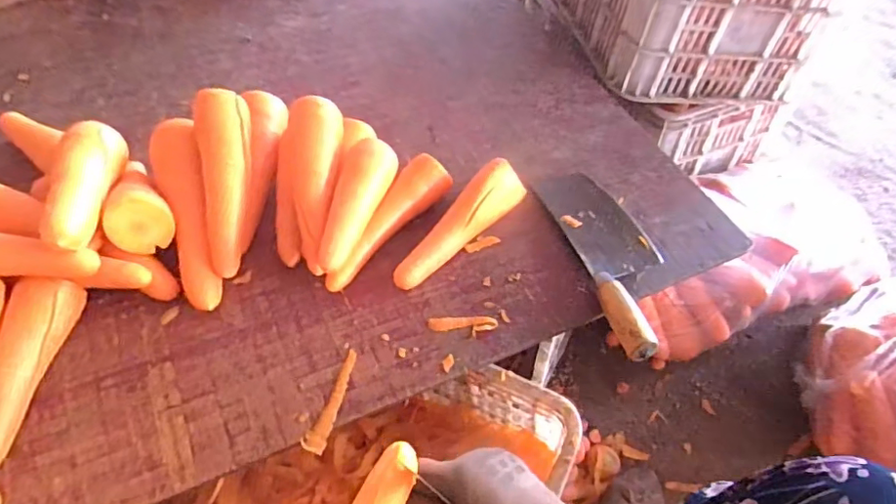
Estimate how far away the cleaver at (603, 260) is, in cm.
60.1
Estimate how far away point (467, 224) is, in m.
0.571
